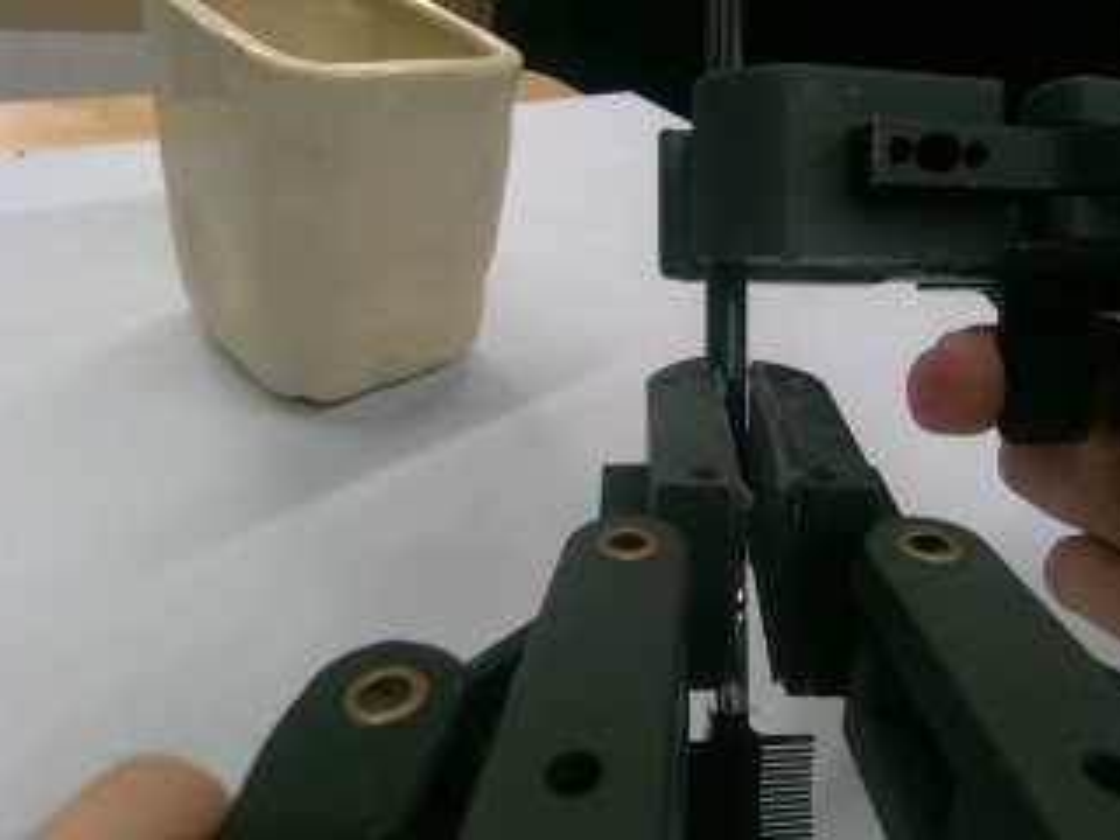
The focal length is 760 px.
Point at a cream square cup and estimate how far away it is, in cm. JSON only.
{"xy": [334, 194], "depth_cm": 19.4}
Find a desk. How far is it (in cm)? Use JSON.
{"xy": [85, 488], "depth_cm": 20.0}
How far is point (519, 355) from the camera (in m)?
0.293
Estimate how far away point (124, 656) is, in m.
0.170
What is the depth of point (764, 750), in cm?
8.9
